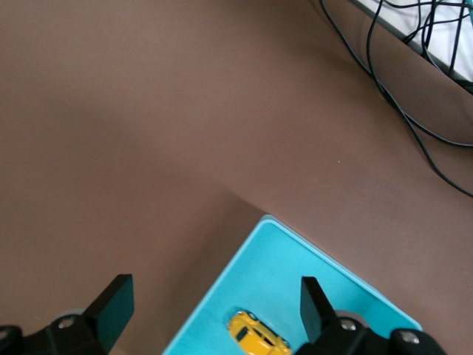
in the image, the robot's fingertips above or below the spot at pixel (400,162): below
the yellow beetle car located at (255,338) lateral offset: 4 centimeters to the right
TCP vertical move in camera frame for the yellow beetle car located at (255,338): down
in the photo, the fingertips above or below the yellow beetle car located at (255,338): above
